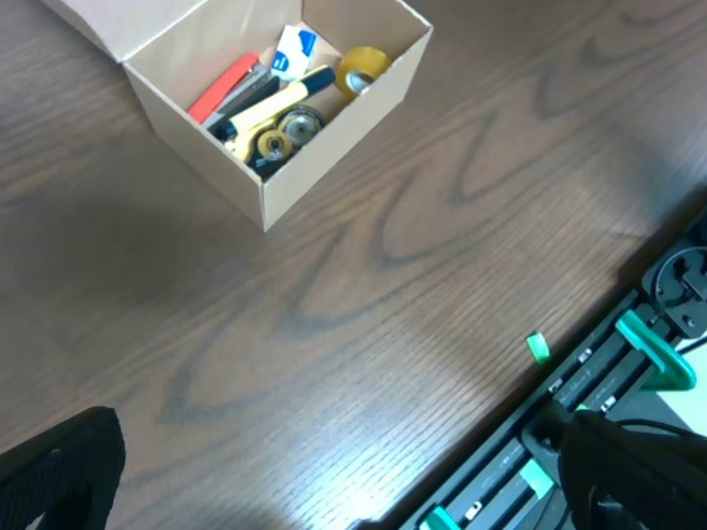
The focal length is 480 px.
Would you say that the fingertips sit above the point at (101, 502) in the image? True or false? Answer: True
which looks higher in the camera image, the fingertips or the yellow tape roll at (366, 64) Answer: The yellow tape roll at (366, 64)
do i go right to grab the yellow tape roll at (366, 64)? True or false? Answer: True
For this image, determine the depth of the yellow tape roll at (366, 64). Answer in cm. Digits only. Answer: 40.9
